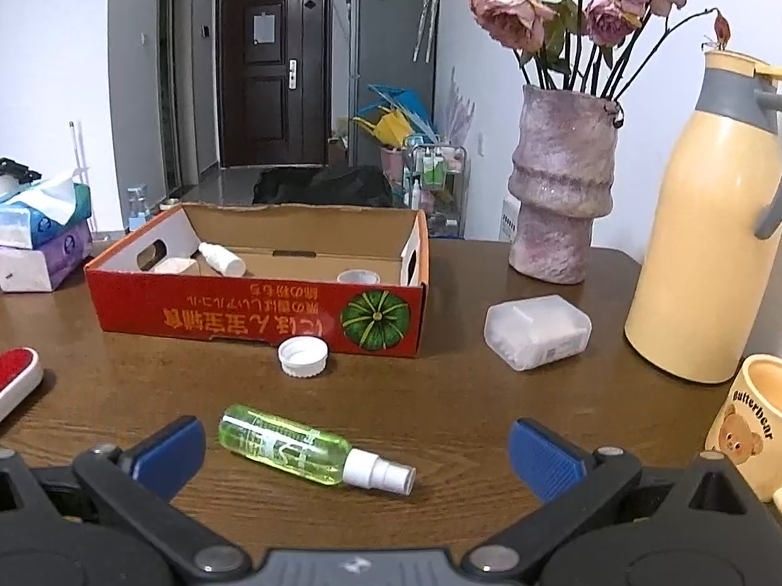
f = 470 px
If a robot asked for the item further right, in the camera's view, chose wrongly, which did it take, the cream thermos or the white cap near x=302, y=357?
The white cap.
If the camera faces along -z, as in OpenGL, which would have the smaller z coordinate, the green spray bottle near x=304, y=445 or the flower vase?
The flower vase.
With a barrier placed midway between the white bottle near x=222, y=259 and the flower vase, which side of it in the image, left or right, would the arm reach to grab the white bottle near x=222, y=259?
Left.
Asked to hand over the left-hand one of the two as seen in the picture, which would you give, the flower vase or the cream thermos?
The flower vase.
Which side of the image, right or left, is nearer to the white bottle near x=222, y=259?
Left.
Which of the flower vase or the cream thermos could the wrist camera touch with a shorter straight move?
The cream thermos.
